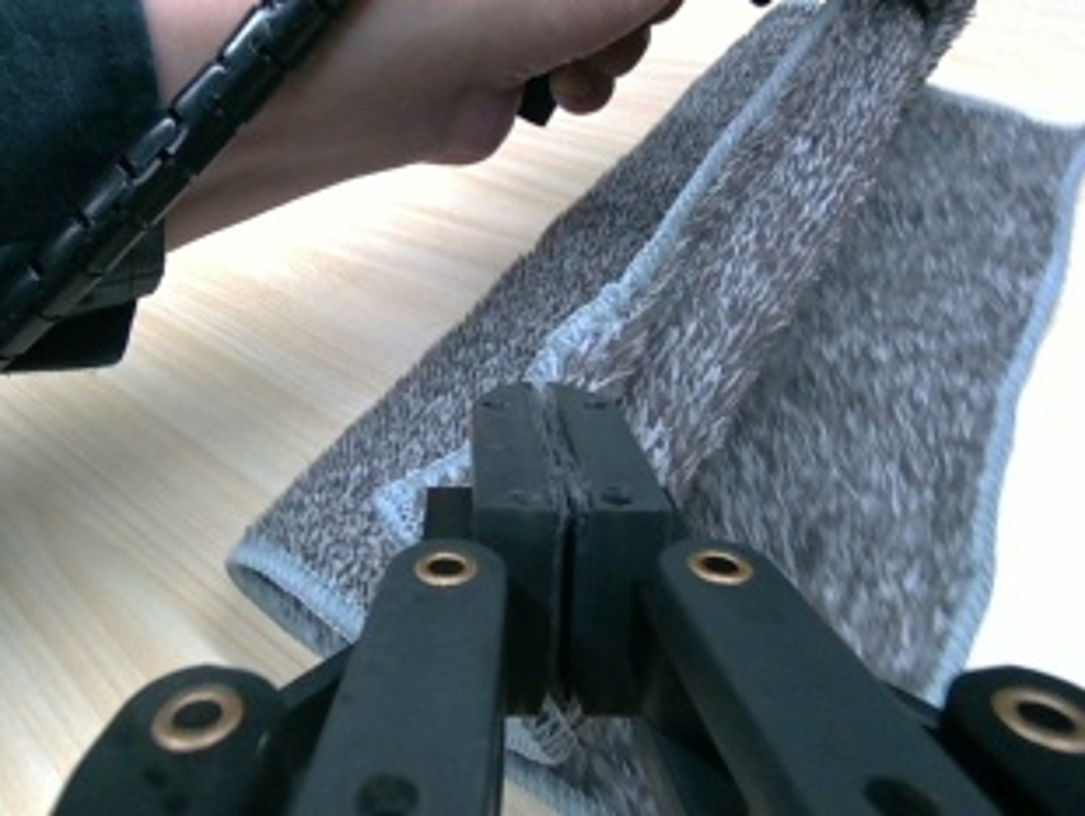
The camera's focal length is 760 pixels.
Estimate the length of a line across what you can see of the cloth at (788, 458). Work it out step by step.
True size ≈ 16.0 cm
Edge pixels: (553, 223), (969, 639)
Size in pixels = √((969 - 553)² + (639 - 223)²) = 588 px
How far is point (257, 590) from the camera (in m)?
0.172
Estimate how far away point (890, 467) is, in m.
0.176
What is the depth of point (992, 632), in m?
0.150
